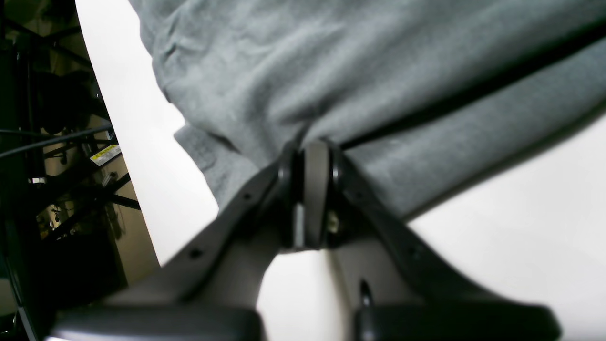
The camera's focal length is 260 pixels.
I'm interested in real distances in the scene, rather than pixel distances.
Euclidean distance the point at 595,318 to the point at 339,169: 10 cm
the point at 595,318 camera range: 8 cm
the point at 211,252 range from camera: 6 cm
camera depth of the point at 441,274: 6 cm
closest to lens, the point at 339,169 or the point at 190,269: The point at 190,269
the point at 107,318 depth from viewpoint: 4 cm
